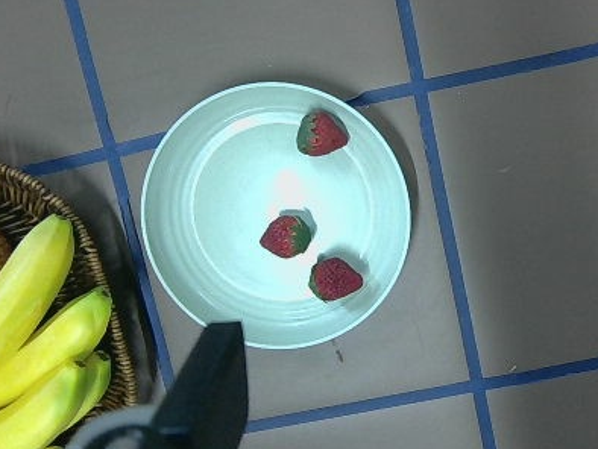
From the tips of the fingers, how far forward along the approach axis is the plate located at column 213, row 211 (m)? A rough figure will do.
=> 0.36m.
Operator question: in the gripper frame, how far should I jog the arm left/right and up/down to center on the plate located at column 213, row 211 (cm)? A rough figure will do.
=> Left by 17cm; down by 8cm.
